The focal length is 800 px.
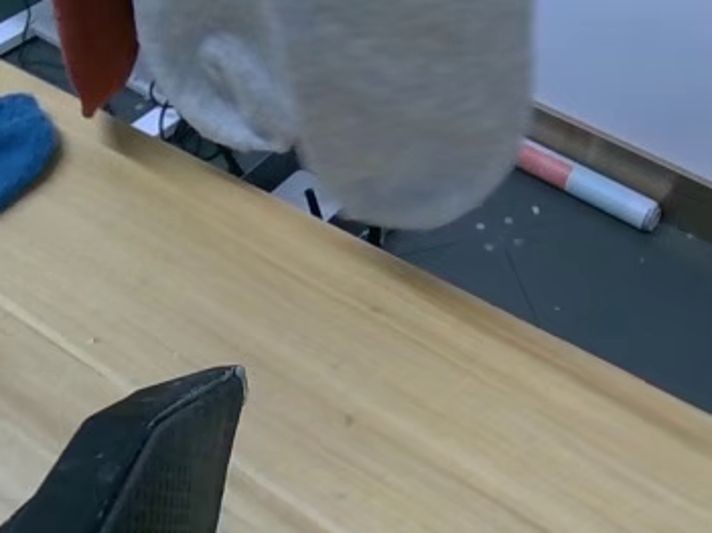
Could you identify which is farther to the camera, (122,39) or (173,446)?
(122,39)

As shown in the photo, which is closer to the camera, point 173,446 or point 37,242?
point 173,446

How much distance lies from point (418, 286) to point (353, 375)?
0.142 feet

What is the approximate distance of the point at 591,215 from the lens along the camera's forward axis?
1181mm

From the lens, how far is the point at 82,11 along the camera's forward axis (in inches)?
12.81

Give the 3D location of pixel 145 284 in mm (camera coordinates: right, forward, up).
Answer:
(-80, 316, -7)

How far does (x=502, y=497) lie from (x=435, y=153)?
129mm

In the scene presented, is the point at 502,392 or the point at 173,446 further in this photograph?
the point at 502,392

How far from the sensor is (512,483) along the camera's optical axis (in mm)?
256

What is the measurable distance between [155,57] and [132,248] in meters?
0.075

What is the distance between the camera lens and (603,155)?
1169mm

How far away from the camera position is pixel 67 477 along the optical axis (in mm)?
74

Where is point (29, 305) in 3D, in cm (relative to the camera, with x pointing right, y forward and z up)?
(-12.2, 31.4, -1.5)

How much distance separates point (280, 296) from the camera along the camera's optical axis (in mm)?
307

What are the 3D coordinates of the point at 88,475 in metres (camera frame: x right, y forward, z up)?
(-0.024, 0.073, -0.019)

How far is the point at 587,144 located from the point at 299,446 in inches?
39.94

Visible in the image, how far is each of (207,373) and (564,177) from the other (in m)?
1.167

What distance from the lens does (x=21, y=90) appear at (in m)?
0.403

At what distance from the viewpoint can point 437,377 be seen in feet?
0.922

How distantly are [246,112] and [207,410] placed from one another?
0.246m

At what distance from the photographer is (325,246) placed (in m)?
0.320
